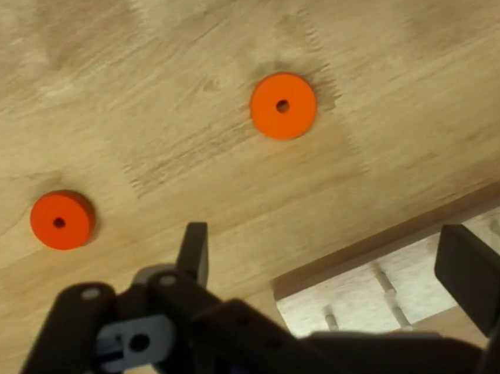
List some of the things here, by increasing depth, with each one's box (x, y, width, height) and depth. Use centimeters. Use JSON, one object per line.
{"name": "orange wooden disc", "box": [250, 73, 67, 67], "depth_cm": 24.1}
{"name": "orange wooden disc", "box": [30, 190, 66, 60], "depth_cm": 26.1}

